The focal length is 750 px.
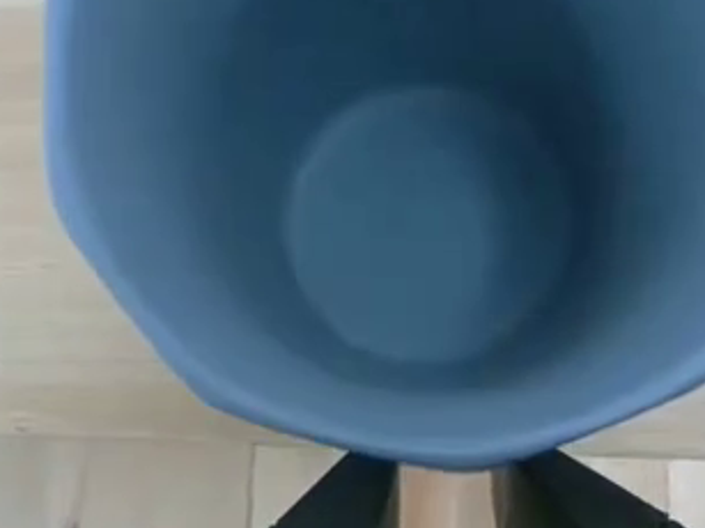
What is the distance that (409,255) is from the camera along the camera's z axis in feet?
0.505

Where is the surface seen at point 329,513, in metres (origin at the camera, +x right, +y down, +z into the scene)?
(-0.002, 0.026, 0.075)

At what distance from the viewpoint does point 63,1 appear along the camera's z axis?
0.088 metres

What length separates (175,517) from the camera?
31.4cm

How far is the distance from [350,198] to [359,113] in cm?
1.7

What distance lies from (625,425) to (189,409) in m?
0.103

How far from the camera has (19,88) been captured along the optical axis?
0.192 metres

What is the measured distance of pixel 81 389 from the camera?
0.179 meters

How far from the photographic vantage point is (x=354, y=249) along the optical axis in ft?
0.508

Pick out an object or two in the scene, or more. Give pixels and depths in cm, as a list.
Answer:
- mug (439, 187): 15.5 cm

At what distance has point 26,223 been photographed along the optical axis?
0.610 ft

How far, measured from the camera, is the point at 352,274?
154 millimetres

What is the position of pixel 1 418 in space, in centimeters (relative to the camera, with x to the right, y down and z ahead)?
(-8.5, 3.8, 18.0)
